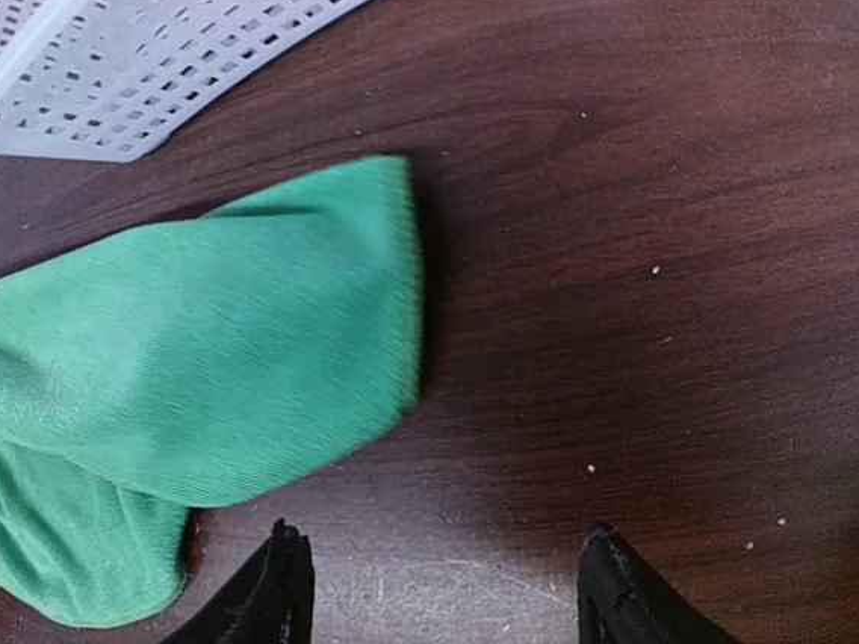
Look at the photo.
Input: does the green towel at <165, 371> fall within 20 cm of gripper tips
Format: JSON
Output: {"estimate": true}
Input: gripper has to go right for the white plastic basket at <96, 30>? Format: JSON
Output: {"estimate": false}
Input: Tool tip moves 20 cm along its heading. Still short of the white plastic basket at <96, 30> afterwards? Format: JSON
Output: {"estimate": false}
